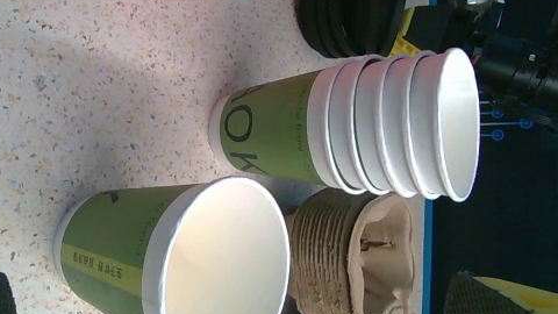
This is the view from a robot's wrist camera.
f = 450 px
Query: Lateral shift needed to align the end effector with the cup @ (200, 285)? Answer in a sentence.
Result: Lining my fingers up with the cup @ (200, 285) takes a sideways move of 16 mm to the left.
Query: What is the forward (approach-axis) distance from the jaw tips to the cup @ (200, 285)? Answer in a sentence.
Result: Depth-wise, along the approach, the cup @ (200, 285) lies in front of the fingers by 113 mm.
